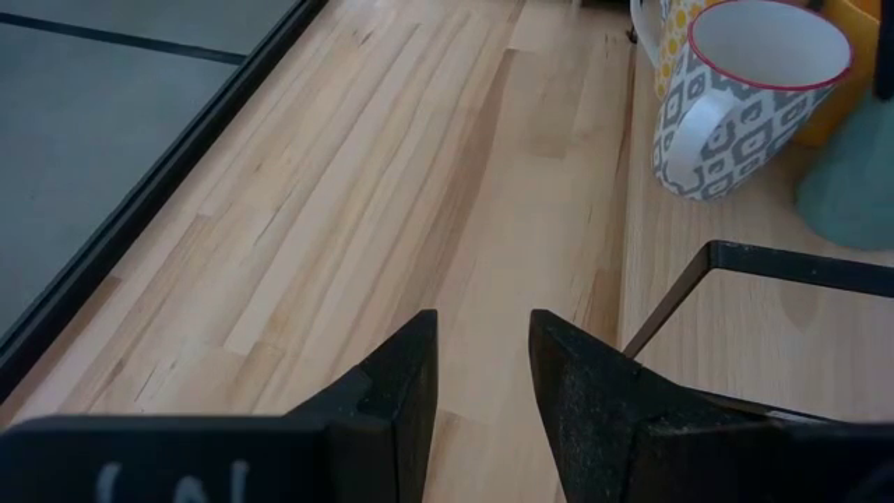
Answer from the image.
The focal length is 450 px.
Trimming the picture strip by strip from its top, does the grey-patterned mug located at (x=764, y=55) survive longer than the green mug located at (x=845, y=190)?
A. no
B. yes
A.
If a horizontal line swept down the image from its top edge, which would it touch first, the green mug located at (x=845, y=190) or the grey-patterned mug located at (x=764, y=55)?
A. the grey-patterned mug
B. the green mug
A.
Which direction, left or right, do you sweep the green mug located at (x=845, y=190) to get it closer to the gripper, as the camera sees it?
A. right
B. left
B.
